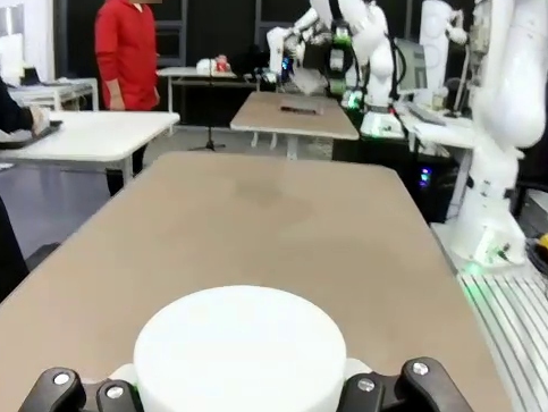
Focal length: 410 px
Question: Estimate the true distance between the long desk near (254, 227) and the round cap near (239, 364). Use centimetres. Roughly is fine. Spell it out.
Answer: Fifty-seven centimetres

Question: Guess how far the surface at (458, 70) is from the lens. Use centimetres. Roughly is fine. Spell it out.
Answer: Four hundred thirty-six centimetres

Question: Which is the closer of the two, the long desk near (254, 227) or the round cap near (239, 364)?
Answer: The round cap

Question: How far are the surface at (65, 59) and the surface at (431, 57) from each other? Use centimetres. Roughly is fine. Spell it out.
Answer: Four hundred twenty-nine centimetres

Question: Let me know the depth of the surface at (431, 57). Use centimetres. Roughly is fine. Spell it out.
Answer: Three hundred forty-four centimetres

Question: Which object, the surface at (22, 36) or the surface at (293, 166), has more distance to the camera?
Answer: The surface at (22, 36)

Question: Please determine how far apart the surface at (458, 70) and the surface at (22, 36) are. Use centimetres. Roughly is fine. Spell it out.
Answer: Four hundred sixty-seven centimetres

